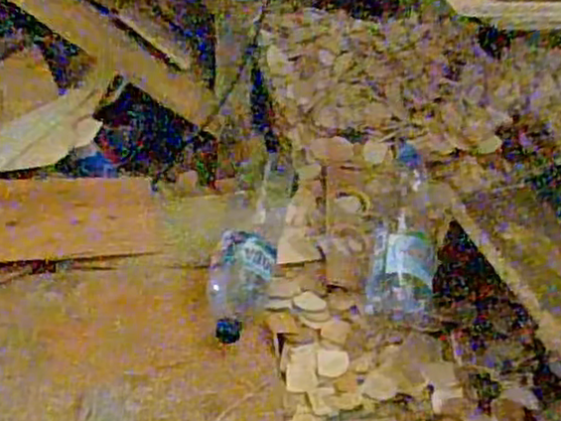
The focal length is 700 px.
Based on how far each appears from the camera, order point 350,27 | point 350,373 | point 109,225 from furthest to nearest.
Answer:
point 350,27 > point 109,225 > point 350,373

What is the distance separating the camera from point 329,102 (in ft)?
3.852

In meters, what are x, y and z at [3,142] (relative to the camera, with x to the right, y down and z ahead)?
(-0.421, -0.103, 1.070)

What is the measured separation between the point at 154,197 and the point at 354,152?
328 millimetres

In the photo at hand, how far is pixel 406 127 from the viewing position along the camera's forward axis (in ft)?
3.753

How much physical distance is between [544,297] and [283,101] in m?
0.576

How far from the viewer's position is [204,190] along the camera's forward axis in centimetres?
106.4

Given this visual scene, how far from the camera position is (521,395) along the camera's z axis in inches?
33.97

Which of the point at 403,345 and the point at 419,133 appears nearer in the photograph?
the point at 403,345

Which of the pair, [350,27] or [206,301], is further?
[350,27]

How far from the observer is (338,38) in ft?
3.957

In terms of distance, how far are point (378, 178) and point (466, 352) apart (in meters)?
0.324

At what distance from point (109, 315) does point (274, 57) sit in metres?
0.513

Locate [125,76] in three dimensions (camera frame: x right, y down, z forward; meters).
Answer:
(-0.242, -0.208, 1.095)

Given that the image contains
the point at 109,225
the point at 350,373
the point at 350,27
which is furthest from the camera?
the point at 350,27

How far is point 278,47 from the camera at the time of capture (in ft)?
3.895

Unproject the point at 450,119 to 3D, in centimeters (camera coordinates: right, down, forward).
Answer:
(27.7, -14.8, 113.7)

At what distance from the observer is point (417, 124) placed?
1144 mm

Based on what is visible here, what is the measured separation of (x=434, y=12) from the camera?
3.931 feet

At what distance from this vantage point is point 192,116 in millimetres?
1082

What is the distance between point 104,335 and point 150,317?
64 mm

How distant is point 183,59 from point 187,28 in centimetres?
4.6
